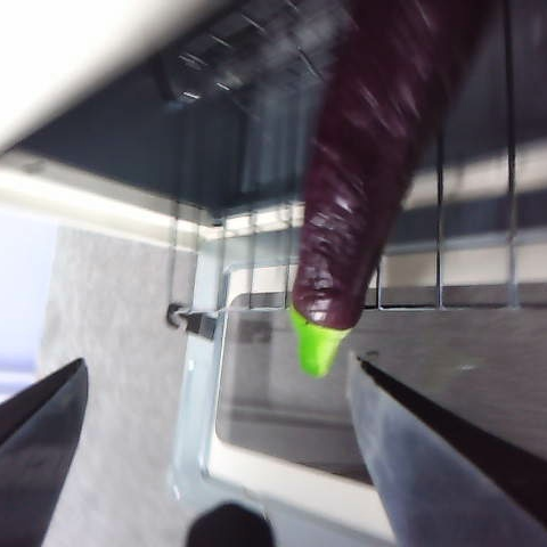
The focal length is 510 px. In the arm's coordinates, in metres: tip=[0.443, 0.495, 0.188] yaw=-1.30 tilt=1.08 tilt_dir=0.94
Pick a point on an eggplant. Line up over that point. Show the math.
Eggplant: pixel (402, 57)
Spot straight below the gripper: (485, 422)
Offset right in the picture: about 0.046 m (measured in the arm's xy plane; from this camera angle, the point appears left of the landing spot)
Offset up in the picture: about 0.094 m
Picture right, in the arm's axes = (cos(yaw), sin(yaw)) = (cos(-1.30), sin(-1.30)) = (0.267, -0.964)
Picture up, in the arm's axes = (-sin(yaw), cos(yaw)) = (0.964, 0.267)
Move = offset right * picture right + offset up * picture up = 0.046 * (0.267, -0.964) + 0.094 * (0.964, 0.267) = (0.103, -0.019) m
Goal = tip + move = (0.443, 0.495) + (0.103, -0.019) = (0.546, 0.476) m
Distance to move = sqrt(0.103^2 + (-0.019)^2) = 0.105 m
Lined up before moving (within 0.02 m)? 0.105 >= 0.02, so no
